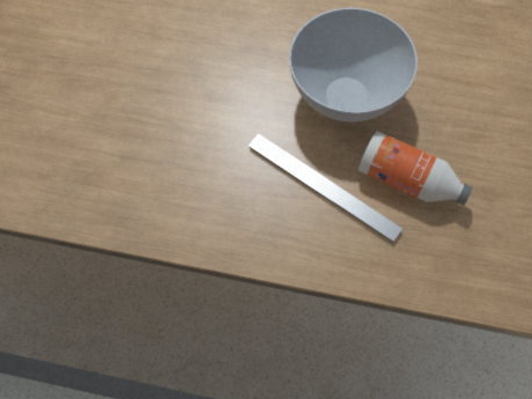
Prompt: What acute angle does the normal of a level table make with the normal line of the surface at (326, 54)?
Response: Around 51 degrees.

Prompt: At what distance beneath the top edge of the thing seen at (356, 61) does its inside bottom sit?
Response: Around 3.8 in.

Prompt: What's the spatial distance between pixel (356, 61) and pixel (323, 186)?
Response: Around 9.2 in.

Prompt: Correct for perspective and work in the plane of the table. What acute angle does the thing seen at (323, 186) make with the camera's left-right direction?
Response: Around 37 degrees.

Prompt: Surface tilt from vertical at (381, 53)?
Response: Around 34 degrees.

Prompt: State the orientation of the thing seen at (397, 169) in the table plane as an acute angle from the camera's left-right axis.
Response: Around 29 degrees.

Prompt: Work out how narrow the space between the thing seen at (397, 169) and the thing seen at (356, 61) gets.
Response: Around 0.8 in.

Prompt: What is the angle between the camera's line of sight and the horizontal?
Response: Around 67 degrees.

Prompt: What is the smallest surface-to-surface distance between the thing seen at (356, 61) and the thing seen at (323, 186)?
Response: Around 3.2 in.

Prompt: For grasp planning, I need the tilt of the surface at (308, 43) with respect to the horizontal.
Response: Around 68 degrees.

